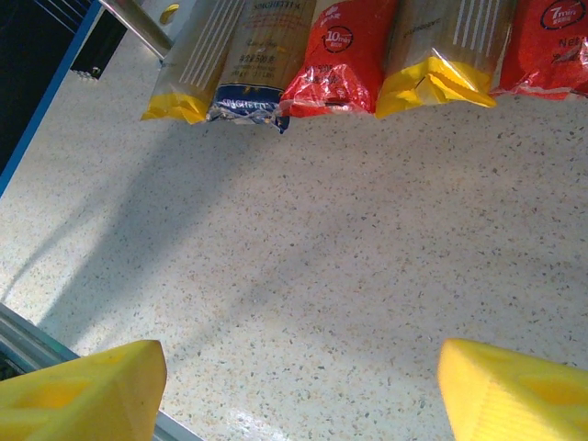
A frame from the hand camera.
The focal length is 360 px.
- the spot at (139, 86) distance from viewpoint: 532 millimetres
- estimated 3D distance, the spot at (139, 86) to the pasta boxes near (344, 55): 403 millimetres
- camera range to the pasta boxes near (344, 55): 242 millimetres
